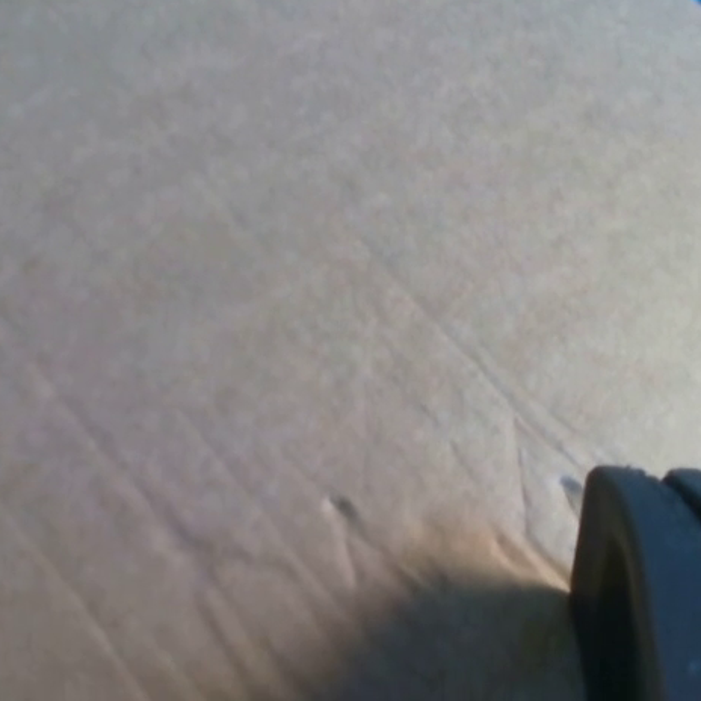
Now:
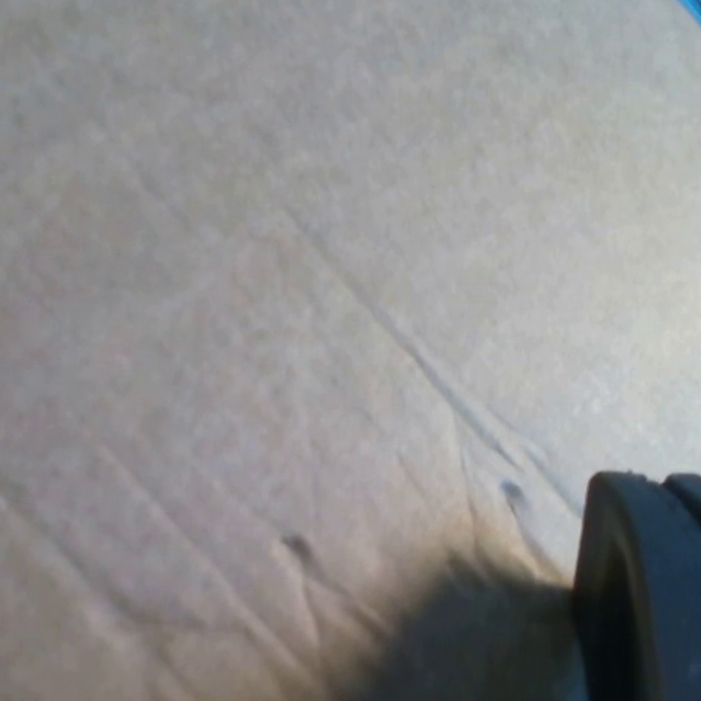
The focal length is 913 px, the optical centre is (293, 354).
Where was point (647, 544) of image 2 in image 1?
on the gripper
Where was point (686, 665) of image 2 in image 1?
on the gripper
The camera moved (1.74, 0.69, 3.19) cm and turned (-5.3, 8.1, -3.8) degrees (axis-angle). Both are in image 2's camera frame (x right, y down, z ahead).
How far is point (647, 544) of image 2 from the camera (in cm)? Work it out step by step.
Match in image 1: it moves with the camera, so can't triangulate
Estimated depth ≈ 9.5 cm
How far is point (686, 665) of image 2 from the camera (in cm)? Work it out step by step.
Match in image 1: it moves with the camera, so can't triangulate
Estimated depth ≈ 7.4 cm
